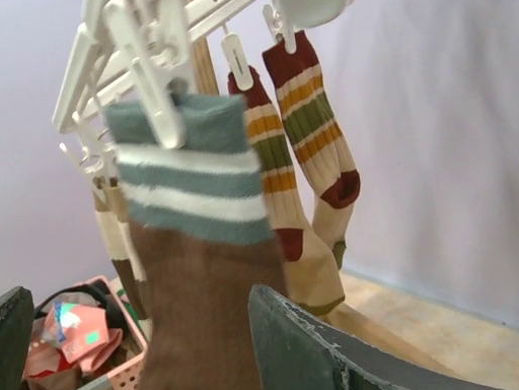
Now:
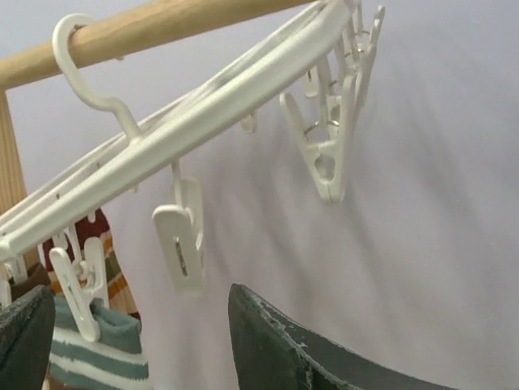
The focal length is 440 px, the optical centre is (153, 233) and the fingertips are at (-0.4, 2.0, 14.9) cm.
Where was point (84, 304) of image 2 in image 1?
[160, 89]
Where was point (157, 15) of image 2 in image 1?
out of view
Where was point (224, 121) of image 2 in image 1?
out of view
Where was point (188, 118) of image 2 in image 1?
out of view
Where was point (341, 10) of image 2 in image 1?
out of view
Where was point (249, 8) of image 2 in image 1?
out of view
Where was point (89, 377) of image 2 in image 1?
[176, 209]
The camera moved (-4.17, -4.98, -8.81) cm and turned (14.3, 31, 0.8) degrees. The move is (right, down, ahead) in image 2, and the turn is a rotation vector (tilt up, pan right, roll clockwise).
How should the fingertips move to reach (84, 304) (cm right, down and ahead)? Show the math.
Same point in image 1: (160, 89)
Lens distortion: small
With the camera's turn undone = (160, 89) rotated by (-14.3, -31, -0.8) degrees = (-98, 195)
Shift in x = -98 - 84 = -182 px
Pixels from centre = -98 - 153 = -251 px
Depth = (focal length * move right - pixels from centre * move ahead) / shift = (440 * (-4.17) - (-251) * (-8.81)) / (-182) = (-1834.8 - 2211.31) / (-182) = -4046.11 / (-182) = 22.2 cm
Right of the camera = (x - centre x) * depth / focal length = (84 - 153) * 22.2 / 440 = -3.5 cm
Down from the camera = (y - centre y) * depth / focal length = (304 - 233) * 22.2 / 440 = 3.6 cm
Offset = (right, down, depth) - fingertips = (-3.5, 3.6, 22.2) - (-0.4, 2.0, 14.9) = (-3.1, 1.6, 7.3) cm
If I closed now, would that point be between the fingertips? no
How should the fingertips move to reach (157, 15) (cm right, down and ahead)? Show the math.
Same point in image 1: out of view, so can't triangulate
Estimated depth: about 28.3 cm
Right of the camera = (x - centre x) * depth / focal length = (157 - 153) * 28.3 / 440 = 0.3 cm
Down from the camera = (y - centre y) * depth / focal length = (15 - 233) * 28.3 / 440 = -14.0 cm
Offset = (right, down, depth) - fingertips = (0.3, -14.0, 28.3) - (-0.4, 2.0, 14.9) = (0.7, -16.0, 13.4) cm
If I closed now, would that point be between the fingertips? no
